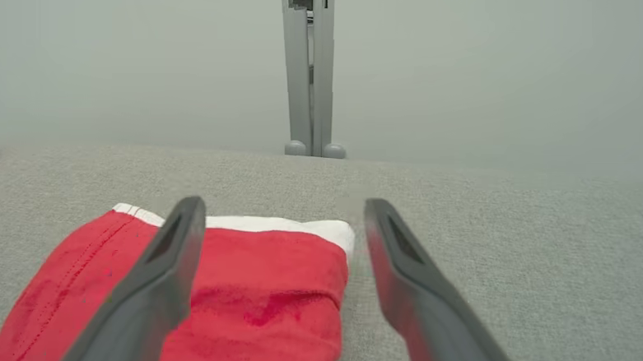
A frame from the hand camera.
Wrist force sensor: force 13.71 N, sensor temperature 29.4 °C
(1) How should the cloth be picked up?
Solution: Pinch a fold of the fabric gently and lift it slowly so it doesn't slip or snag.
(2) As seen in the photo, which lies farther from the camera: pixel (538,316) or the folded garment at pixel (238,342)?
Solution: It's pixel (538,316).
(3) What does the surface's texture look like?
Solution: It looks finely speckled and slightly rough, like woven fabric or carpet.
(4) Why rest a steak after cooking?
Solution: Resting lets the juices settle so less runs out when the steak is cut.
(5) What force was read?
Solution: The wrist sensor read a force of 13.71 N.
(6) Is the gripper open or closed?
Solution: It is open.
